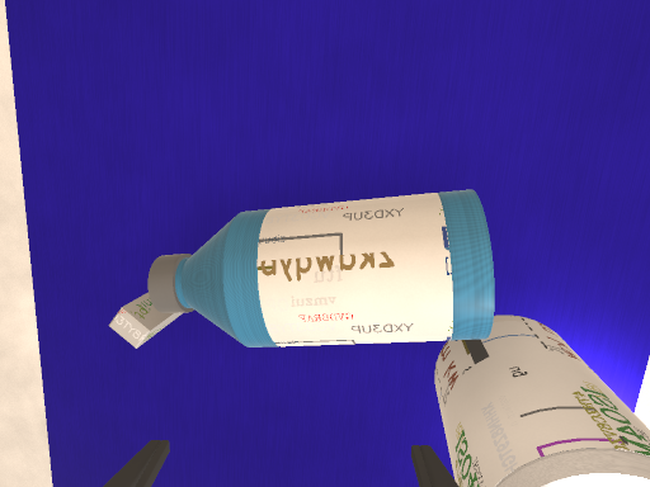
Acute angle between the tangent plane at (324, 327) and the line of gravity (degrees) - 62 deg
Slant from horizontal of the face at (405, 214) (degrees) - 57 deg
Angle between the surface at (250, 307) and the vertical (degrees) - 84 deg
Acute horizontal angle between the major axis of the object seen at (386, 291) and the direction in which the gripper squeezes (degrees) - 8 deg
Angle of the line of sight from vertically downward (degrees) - 15 deg
